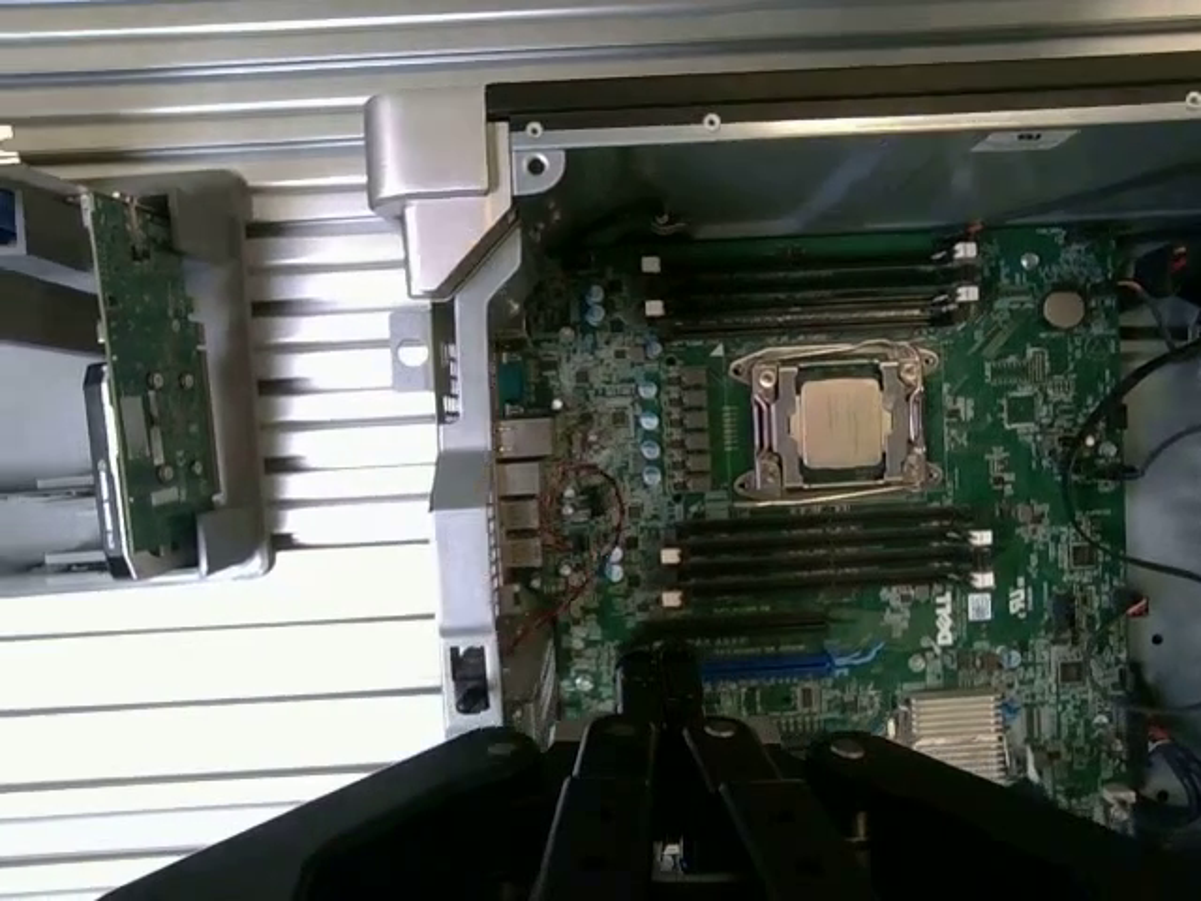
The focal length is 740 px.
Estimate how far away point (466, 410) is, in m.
0.225
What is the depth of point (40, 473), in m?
0.365
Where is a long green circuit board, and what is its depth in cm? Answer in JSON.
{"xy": [1016, 383], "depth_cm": 35.7}
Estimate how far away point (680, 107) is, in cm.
20.7
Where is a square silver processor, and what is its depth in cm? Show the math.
Pixel: (839, 408)
Edges: (753, 425), (921, 419)
Size in pixels = √((921 − 753)² + (425 − 419)²) = 168 px
True size ≈ 8.2 cm
Distance from the camera = focal length × true size / size in pixels = 740 × 8.2 / 168 = 36.1 cm
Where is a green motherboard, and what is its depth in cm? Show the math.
Pixel: (907, 592)
Edges: (539, 534), (1070, 526)
Size in pixels = √((1070 − 539)² + (534 − 526)²) = 531 px
True size ≈ 26.1 cm
Distance from the camera = focal length × true size / size in pixels = 740 × 26.1 / 531 = 36.4 cm
